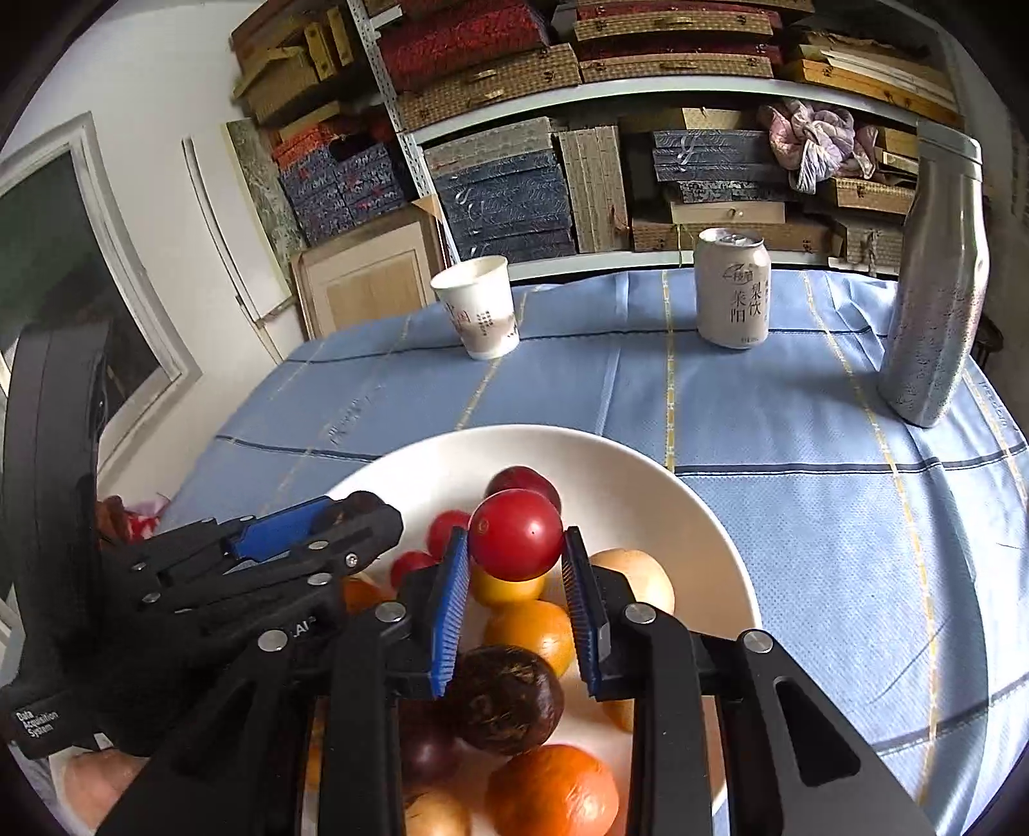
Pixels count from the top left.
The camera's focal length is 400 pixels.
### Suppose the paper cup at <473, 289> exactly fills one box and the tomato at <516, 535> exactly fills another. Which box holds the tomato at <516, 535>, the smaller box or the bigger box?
The smaller box.

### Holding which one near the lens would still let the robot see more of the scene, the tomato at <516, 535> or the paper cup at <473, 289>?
The tomato.

